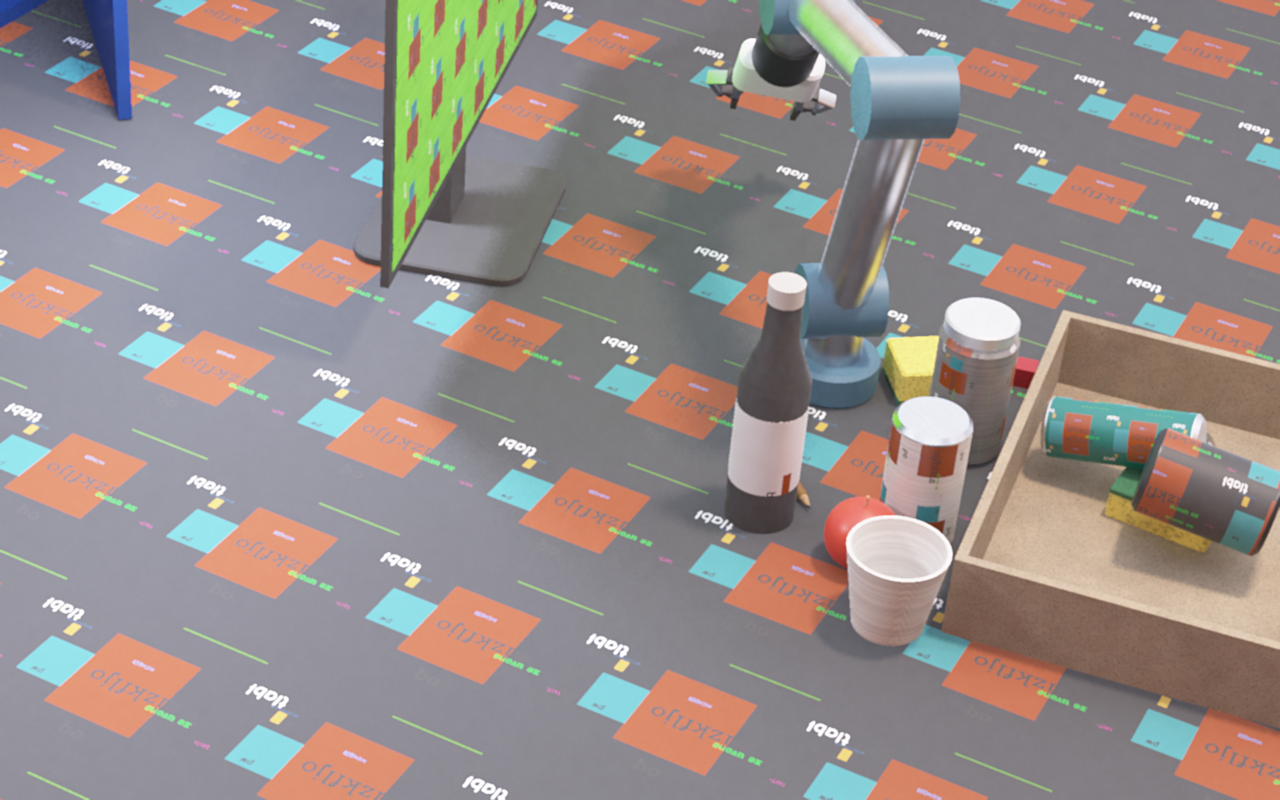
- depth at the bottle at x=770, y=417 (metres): 2.1
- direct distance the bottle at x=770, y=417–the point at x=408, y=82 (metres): 0.4
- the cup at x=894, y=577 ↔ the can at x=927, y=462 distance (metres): 0.1
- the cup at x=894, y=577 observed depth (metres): 2.1
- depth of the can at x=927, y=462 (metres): 2.1
